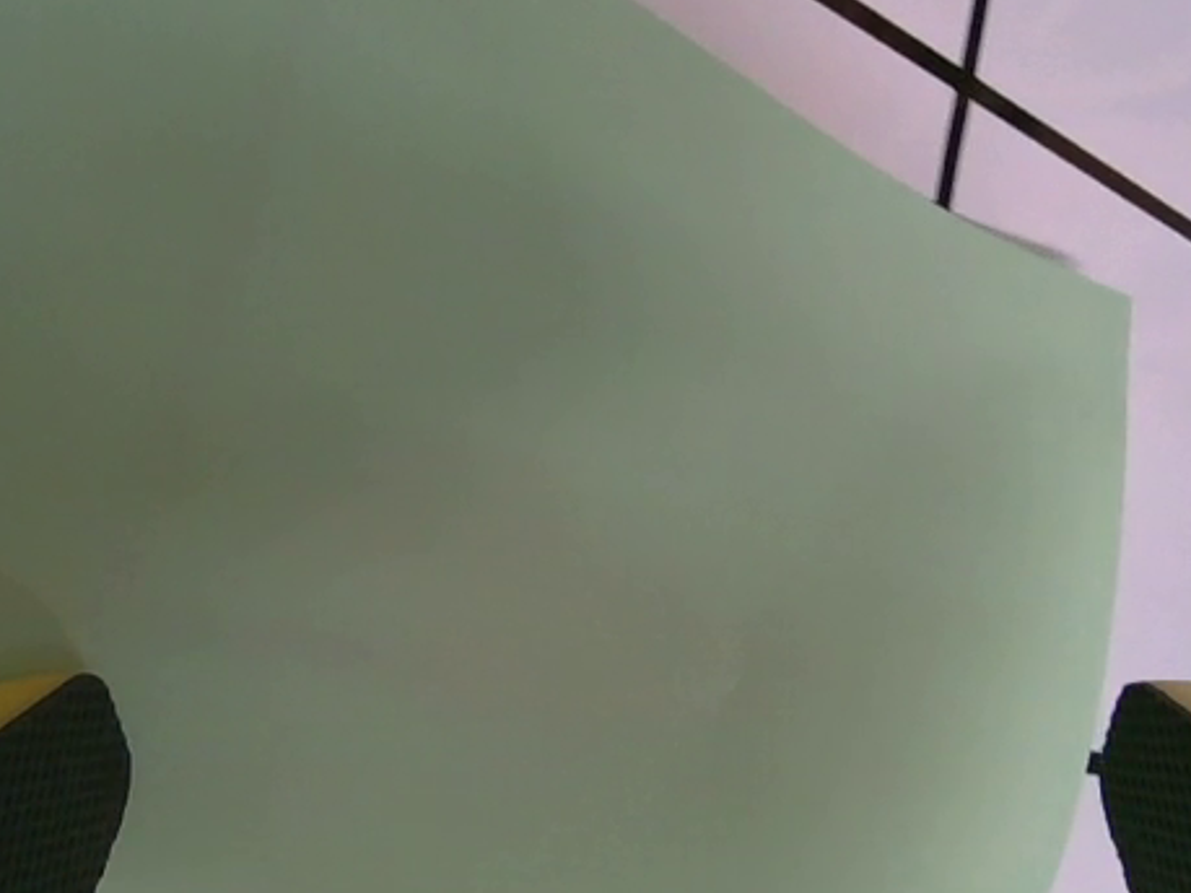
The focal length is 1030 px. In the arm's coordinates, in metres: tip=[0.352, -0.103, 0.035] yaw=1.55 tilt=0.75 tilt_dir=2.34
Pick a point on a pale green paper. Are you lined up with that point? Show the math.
Pale green paper: at (564, 504)
Going straight down, the gripper lands at: (479, 664)
Error right in the image ≈ 0.011 m
Error up in the image ≈ 0.017 m
Image right, in the arm's axes = (cos(yaw), sin(yaw)) = (cos(1.55), sin(1.55)) = (0.021, 1.000)
Image up, in the arm's axes = (-sin(yaw), cos(yaw)) = (-1.000, 0.021)
Move = error right × image right + error up × image up = 0.011 × (0.021, 1.000) + 0.017 × (-1.000, 0.021) = (-0.017, 0.011) m
New position = tip + move = (0.352, -0.103) + (-0.017, 0.011) = (0.335, -0.092) m
Length of the move = √((-0.017)² + 0.011²) = 0.02025 m
Lined up (within 0.02 m)? 0.02025 ≥ 0.02, so no
